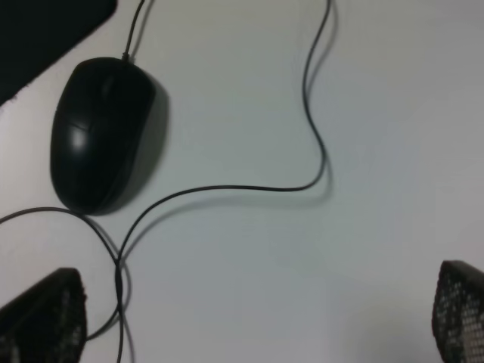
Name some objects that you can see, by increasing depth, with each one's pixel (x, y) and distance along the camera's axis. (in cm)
black computer mouse: [103, 111], 31.4 cm
black mouse pad: [34, 34], 34.9 cm

